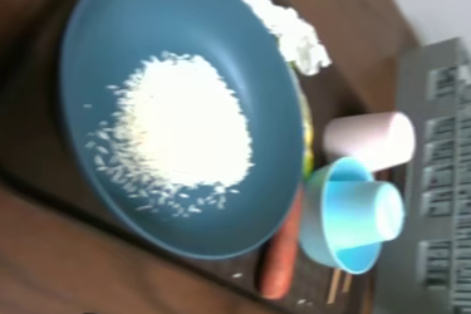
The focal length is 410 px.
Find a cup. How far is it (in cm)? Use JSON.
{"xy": [373, 137], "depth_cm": 44.1}
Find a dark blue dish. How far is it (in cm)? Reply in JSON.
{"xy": [152, 9], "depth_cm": 29.5}
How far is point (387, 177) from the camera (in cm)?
59.5
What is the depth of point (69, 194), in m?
0.245
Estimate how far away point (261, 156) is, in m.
0.358
